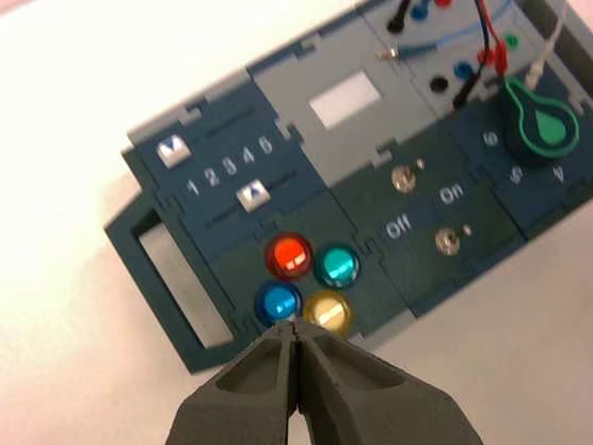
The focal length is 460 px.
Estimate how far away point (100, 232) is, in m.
0.398
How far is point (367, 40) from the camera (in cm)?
34.5
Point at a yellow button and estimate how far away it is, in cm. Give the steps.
Position in the image: (327, 310)
Opposite edges: (308, 300), (351, 319)
Size in the image = sqrt((351 - 308)^2 + (319 - 300)^2) = 47 px
Physical size: about 3.1 cm
Depth = focal length * physical size / size in the image = 460 * 3.1 / 47 = 30.3 cm
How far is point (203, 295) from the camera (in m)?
0.391
